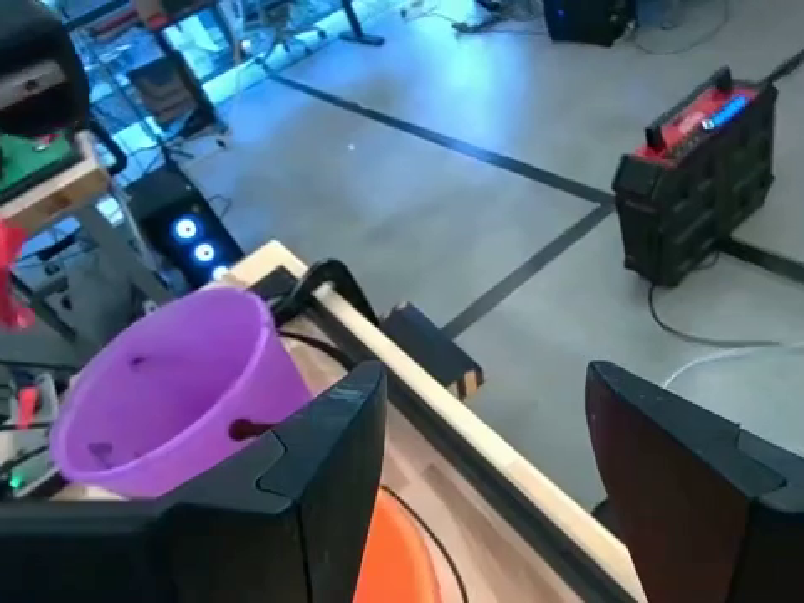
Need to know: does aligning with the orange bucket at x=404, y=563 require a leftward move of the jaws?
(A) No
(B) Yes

(B) Yes

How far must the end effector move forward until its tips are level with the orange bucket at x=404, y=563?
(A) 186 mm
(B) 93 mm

(B) 93 mm

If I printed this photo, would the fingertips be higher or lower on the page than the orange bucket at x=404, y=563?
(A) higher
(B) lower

(A) higher

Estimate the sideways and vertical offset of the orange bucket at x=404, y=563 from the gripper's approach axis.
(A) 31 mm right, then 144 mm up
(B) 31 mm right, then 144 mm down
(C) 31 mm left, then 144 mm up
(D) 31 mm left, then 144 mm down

(D) 31 mm left, then 144 mm down

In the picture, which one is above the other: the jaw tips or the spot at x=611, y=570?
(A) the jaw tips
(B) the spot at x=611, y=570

(A) the jaw tips

